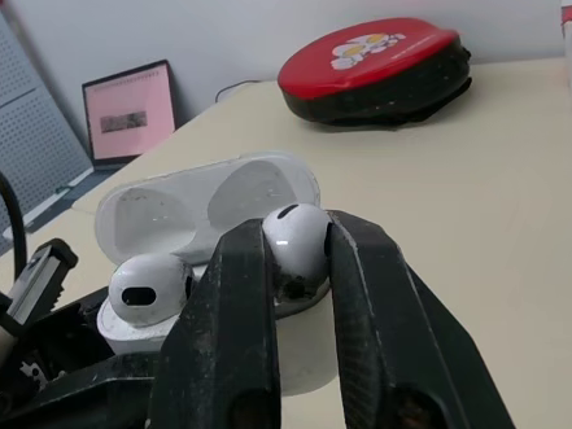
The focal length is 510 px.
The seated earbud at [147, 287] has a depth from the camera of 11.7 cm.
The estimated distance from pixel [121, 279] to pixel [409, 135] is 52.2 cm.
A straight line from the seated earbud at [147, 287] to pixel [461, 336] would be 7.4 cm long.
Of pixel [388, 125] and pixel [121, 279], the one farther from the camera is pixel [388, 125].
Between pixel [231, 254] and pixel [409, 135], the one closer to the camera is pixel [231, 254].
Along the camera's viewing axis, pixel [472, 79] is 65.8 cm out.
